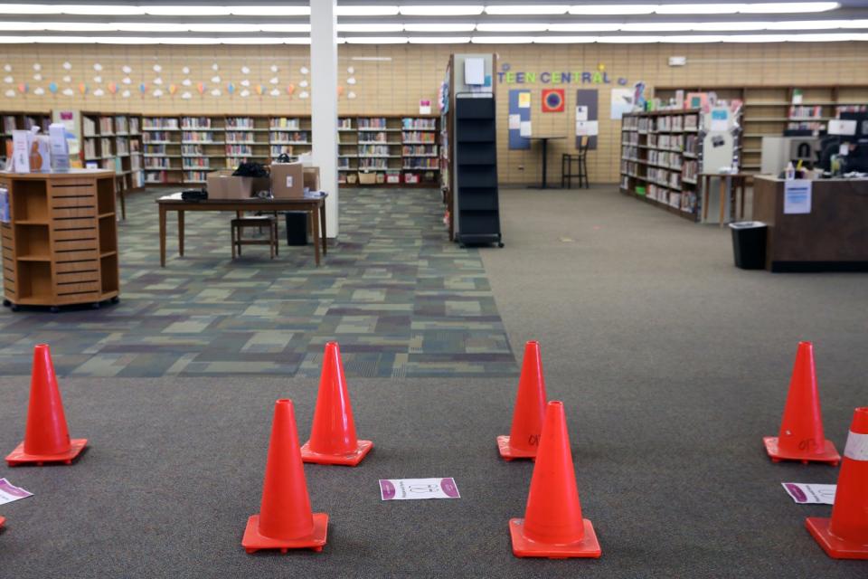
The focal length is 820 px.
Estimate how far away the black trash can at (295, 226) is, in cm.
938.3
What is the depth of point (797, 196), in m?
7.52
